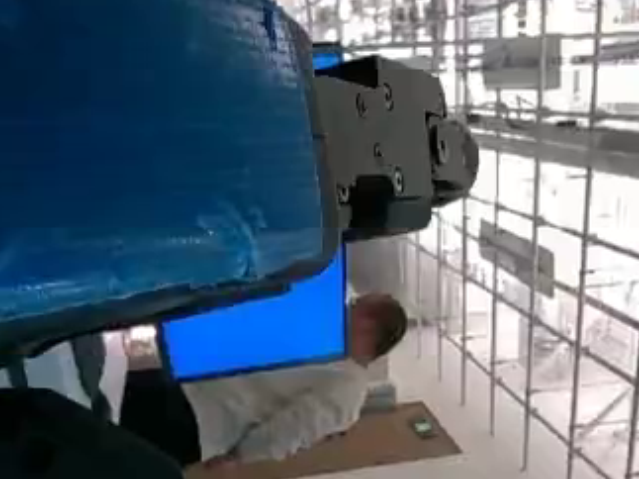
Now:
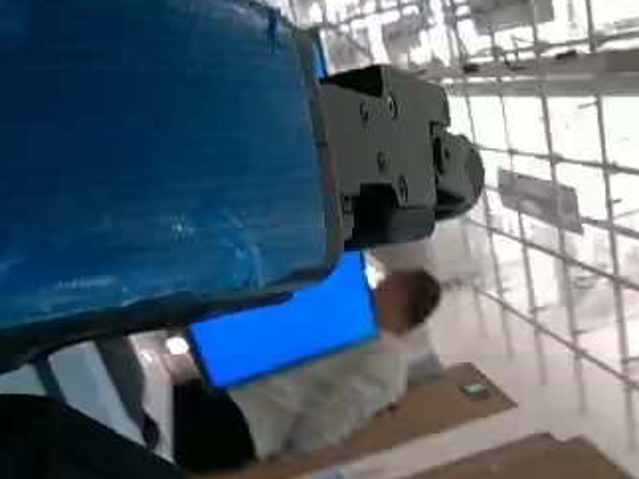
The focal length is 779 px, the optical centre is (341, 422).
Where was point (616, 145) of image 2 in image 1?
[598, 219]
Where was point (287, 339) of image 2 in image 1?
[256, 343]
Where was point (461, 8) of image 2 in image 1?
[474, 60]
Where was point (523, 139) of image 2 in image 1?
[511, 196]
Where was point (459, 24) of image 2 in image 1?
[469, 75]
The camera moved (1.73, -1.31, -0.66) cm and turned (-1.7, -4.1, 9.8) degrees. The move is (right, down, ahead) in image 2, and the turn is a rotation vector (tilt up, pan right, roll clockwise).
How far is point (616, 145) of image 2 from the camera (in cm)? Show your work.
Same point in image 1: (598, 219)
Lens distortion: small
Corrected for the turn = (598, 219) rotated by (1.7, 4.1, -9.8) degrees = (622, 142)
Parallax in x = 622 - 616 = 6 px, too small to triangulate
Estimated depth: about 331.5 cm
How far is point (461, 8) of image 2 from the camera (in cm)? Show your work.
Same point in image 1: (474, 60)
Lens distortion: small
Corrected for the turn = (474, 60) rotated by (1.7, 4.1, -9.8) degrees = (467, 4)
Parallax in x = 467 - 461 = 6 px, too small to triangulate
Estimated depth: about 386.0 cm
